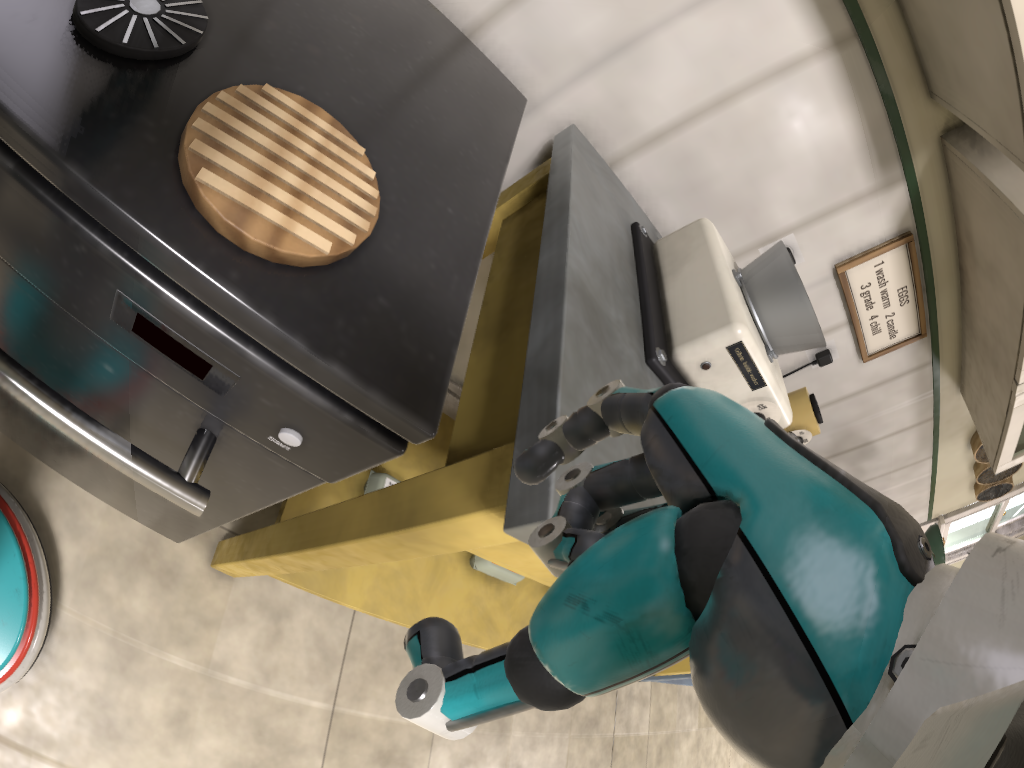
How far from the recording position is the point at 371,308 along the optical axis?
275 millimetres

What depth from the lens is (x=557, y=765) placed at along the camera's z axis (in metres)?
1.275

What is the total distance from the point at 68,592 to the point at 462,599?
0.867m

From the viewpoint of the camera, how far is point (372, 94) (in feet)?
1.146

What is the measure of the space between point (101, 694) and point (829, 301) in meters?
1.654

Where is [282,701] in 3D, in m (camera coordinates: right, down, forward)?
(-0.487, 0.674, 0.802)

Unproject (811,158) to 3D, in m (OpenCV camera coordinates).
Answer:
(0.513, -0.386, 0.663)

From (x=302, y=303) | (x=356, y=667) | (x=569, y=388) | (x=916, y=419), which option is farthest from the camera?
(x=916, y=419)

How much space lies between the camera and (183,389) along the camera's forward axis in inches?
10.49

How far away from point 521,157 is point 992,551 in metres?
0.835

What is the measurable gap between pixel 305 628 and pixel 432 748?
1.582ft

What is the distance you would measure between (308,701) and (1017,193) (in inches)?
63.32

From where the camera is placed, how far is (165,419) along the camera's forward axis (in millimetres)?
314

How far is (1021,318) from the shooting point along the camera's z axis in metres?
0.504

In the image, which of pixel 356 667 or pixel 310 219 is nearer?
pixel 310 219

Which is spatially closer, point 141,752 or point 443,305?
point 443,305

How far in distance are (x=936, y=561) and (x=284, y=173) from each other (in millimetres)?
1903

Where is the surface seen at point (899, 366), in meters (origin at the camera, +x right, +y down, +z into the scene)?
(1.015, -0.046, 0.996)

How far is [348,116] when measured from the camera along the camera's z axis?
1.038ft

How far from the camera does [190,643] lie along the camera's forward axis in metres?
0.715

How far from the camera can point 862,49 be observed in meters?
0.490

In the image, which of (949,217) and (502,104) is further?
(949,217)

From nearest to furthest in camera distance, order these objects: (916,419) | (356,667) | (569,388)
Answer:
1. (569,388)
2. (356,667)
3. (916,419)
